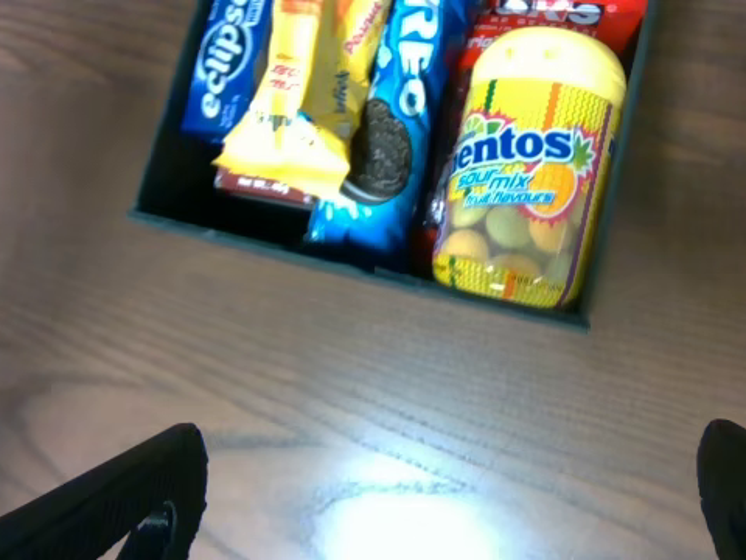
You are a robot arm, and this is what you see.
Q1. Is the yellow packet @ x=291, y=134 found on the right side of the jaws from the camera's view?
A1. No.

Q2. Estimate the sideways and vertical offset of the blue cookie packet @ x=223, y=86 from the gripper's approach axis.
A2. To center the blue cookie packet @ x=223, y=86 on the tool axis, the gripper moves 9.7 centimeters left and 5.6 centimeters up.

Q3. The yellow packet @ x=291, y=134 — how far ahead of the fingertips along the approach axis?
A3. Something like 12.4 centimeters.

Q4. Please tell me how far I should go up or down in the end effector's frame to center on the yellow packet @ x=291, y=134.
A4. The up/down move of the end effector in its own frame that lines it up with the yellow packet @ x=291, y=134 is 4.1 centimeters up.

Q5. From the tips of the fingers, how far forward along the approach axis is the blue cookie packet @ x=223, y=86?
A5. 15.9 centimeters or so.

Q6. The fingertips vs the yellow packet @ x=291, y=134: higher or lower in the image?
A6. The fingertips are lower in the image.

